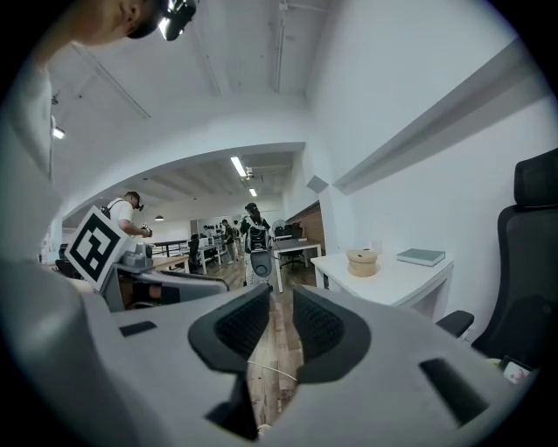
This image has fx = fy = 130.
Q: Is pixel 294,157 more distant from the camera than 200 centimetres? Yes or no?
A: yes
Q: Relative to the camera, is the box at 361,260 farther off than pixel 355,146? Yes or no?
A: no
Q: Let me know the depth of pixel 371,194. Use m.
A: 1.002 metres
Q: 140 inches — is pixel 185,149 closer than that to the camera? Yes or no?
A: yes
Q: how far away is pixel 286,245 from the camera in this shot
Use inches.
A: 93.9 inches
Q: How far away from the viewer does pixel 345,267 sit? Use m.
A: 0.759 metres
